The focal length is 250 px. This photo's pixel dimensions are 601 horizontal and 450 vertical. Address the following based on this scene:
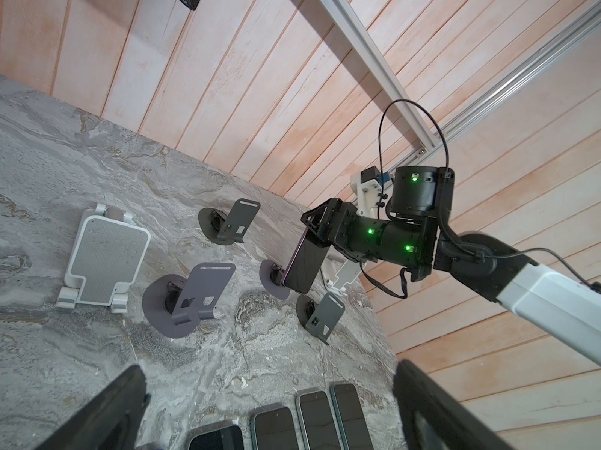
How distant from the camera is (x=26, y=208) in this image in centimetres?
26.0

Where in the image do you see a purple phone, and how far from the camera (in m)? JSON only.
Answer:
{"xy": [305, 264], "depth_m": 0.479}

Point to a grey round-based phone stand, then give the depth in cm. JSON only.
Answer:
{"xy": [269, 284], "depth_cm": 50.0}

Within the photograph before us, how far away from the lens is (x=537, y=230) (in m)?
0.673

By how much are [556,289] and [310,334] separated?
0.354 meters

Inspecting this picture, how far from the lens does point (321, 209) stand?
1.477 feet

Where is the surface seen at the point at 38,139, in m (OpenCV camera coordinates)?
(-0.369, -0.114, 0.315)

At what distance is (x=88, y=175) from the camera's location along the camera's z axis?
1.116ft

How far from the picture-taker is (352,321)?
2.161 ft

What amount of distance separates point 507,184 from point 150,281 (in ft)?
2.794

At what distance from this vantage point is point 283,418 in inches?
13.85

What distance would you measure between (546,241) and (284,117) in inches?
26.06

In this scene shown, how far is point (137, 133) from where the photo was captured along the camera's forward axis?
479 mm

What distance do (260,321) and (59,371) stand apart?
27.2cm

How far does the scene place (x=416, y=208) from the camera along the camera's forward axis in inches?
13.54

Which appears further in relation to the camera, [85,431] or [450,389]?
[450,389]

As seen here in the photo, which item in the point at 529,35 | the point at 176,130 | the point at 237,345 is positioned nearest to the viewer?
the point at 237,345

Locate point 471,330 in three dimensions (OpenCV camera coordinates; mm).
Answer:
(433, 255, 704)

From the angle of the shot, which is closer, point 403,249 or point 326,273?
point 403,249
